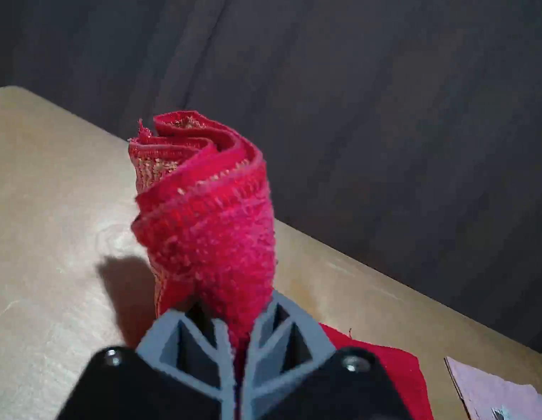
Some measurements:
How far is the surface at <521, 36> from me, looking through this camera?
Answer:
31.2 inches.
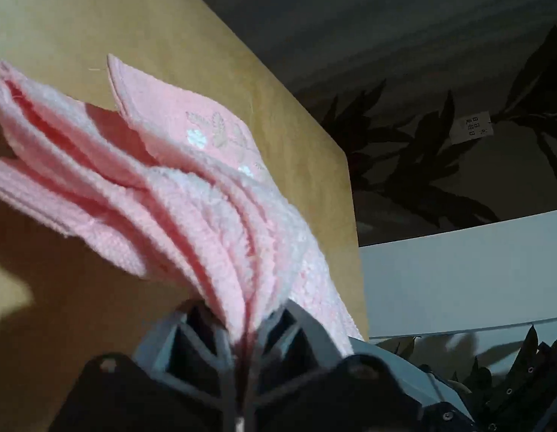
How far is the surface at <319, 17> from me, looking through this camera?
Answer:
39.0 inches.
